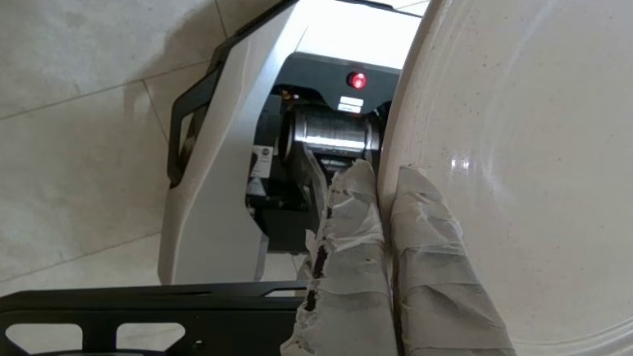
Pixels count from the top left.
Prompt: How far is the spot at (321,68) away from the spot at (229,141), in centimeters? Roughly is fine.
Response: Around 19 cm.

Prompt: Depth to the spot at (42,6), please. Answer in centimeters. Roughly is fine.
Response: Around 98 cm.

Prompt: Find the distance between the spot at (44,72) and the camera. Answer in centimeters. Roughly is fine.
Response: Around 103 cm.

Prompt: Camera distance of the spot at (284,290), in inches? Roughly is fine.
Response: Around 12 in.

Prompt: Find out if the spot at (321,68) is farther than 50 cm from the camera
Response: Yes.

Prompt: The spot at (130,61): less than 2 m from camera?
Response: Yes.

